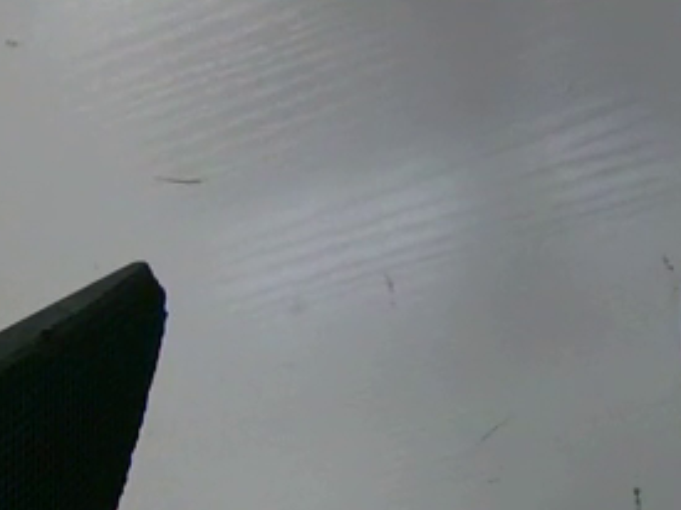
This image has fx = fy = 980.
Comparing how far the spot at 491,209 and the spot at 630,491 are from the camera, the farther is the spot at 630,491.
Judging by eye, the spot at 511,496 is 33 cm from the camera.
Seen from the camera, of the spot at 159,392 and the spot at 397,58 the further one is the spot at 159,392.
